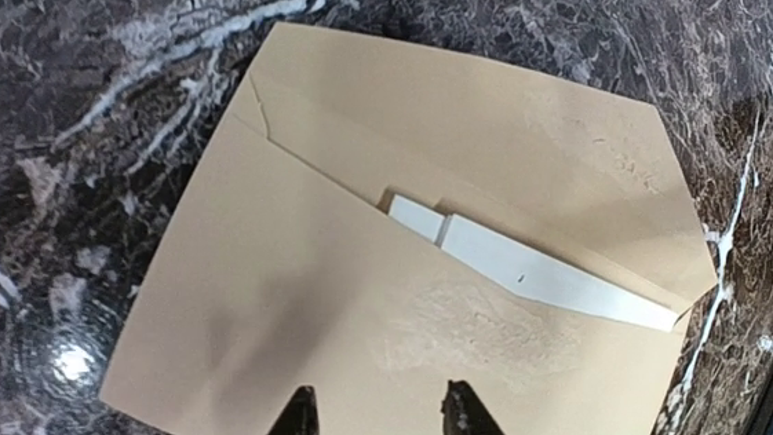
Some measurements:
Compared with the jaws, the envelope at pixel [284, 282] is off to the left.
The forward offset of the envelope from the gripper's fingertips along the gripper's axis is 0.043 m.
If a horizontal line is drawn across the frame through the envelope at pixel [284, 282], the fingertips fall below it.
